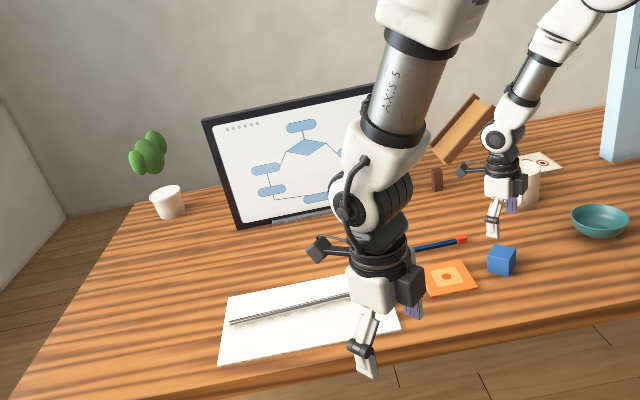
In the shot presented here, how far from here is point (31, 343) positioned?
223.4 cm

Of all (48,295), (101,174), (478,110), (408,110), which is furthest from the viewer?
(101,174)

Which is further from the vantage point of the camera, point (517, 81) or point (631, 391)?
point (631, 391)

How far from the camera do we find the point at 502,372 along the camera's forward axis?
1.573 meters

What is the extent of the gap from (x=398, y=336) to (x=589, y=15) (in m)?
0.659

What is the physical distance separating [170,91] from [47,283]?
60.95 inches

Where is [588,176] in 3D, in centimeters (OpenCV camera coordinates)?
(81.0, -7.1, 128.5)

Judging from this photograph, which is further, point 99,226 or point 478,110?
point 99,226

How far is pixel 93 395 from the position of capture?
904 millimetres

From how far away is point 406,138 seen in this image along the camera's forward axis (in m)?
0.356

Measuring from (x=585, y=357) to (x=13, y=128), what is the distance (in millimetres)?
3796

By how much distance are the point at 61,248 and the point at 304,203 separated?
8.408 feet

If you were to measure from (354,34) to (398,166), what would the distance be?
2.973 m

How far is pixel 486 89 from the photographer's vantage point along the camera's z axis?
3.356 meters

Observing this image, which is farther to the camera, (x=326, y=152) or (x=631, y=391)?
(x=631, y=391)

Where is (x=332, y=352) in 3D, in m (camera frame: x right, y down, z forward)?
(0.026, 0.316, 0.884)

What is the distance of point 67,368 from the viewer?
0.990 meters

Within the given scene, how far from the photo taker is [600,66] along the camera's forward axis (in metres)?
3.343

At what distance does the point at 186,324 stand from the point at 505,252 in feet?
2.554

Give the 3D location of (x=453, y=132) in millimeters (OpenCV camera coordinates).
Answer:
(417, -211, 1331)

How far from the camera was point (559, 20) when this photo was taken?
0.669m

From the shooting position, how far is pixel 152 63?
307.1cm

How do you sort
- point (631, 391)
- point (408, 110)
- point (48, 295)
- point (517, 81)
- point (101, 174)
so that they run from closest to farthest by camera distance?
point (408, 110), point (517, 81), point (631, 391), point (48, 295), point (101, 174)
